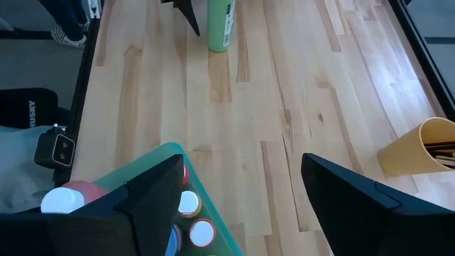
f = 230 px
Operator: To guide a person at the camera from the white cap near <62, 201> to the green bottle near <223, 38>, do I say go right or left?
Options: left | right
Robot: right
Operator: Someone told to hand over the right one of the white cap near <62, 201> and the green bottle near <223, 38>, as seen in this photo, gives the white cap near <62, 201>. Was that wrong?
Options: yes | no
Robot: yes
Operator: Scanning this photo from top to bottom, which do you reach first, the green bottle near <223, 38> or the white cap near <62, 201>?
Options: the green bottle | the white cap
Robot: the green bottle
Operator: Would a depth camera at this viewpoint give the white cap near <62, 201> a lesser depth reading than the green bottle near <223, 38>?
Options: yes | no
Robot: yes
